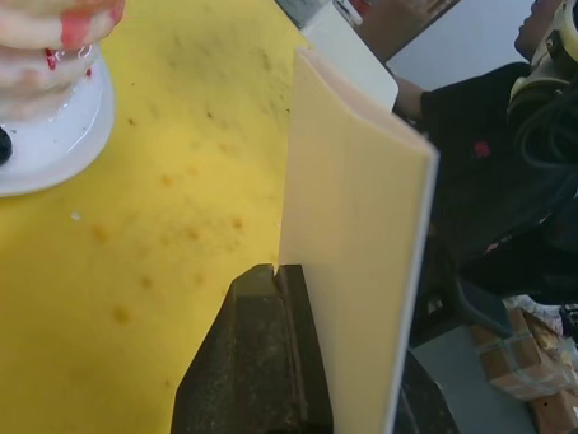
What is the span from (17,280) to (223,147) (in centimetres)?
12.3

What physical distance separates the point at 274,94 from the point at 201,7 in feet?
0.21

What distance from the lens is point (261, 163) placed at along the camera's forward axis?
24.4cm

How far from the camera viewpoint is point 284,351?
63mm

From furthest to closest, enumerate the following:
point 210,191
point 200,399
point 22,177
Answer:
point 210,191 > point 22,177 > point 200,399

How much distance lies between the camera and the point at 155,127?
0.20 m

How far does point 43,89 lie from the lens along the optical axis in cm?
12.9

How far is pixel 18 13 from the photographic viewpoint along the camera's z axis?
104 mm

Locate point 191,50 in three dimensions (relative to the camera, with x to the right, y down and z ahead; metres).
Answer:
(-0.049, -0.084, 0.252)

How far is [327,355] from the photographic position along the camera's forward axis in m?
0.06

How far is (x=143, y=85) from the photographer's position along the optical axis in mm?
204

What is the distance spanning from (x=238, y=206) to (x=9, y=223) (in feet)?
0.32

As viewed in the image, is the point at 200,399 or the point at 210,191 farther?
the point at 210,191

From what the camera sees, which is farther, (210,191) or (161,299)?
(210,191)

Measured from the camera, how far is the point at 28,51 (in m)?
0.12

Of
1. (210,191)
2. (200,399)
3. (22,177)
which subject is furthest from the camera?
(210,191)

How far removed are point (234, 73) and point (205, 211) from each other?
0.376ft

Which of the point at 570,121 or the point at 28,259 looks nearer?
the point at 28,259

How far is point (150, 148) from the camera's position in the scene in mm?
186

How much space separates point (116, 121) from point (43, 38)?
6.7cm

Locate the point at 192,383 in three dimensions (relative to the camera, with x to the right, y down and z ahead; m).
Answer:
(-0.012, 0.021, 0.063)

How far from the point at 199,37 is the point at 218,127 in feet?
0.21

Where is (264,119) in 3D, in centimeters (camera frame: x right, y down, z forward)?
(-1.4, -5.3, 27.4)
